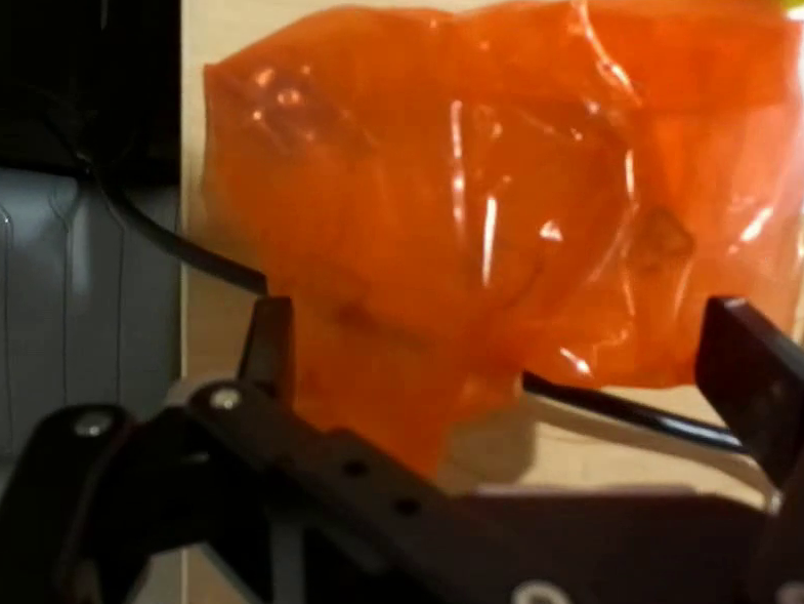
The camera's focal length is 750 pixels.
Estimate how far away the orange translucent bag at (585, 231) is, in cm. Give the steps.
Actual size: about 13.3 cm
Endpoints: (252, 245), (799, 223)
Size in the image = sqrt((799 - 252)^2 + (245 - 223)^2) = 547 px
Distance = focal length * actual size / size in the image = 750 * 13.3 / 547 = 18.2 cm
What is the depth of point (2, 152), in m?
0.745
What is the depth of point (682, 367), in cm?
16.8
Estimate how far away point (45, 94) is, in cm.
70.6
